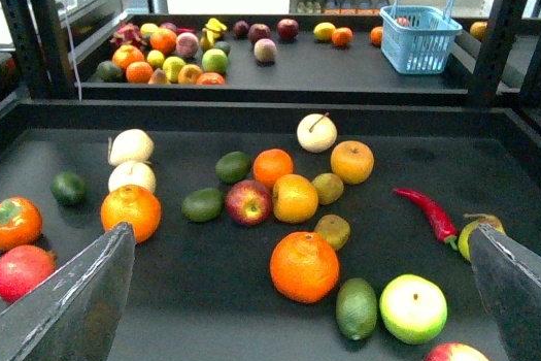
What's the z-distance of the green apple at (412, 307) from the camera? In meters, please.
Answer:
That's 0.530 m.
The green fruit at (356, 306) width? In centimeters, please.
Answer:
About 5.6 cm across.
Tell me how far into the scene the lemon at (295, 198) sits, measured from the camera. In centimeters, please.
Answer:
Roughly 70.3 cm from the viewpoint.
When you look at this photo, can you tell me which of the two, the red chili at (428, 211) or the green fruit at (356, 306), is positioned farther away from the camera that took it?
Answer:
The red chili is deeper.
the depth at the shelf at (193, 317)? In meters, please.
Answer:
0.571 m or so.
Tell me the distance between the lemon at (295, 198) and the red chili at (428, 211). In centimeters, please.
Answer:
~24.6 cm
